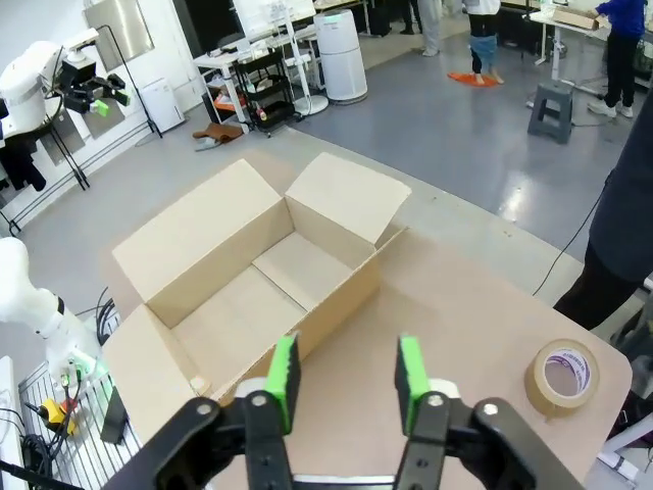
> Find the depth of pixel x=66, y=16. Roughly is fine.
Approximately 8 feet.
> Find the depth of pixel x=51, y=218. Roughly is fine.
Approximately 10 feet.
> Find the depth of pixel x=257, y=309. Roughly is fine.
Approximately 2 feet.
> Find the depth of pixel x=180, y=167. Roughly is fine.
Approximately 10 feet.
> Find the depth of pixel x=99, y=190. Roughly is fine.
Approximately 10 feet.
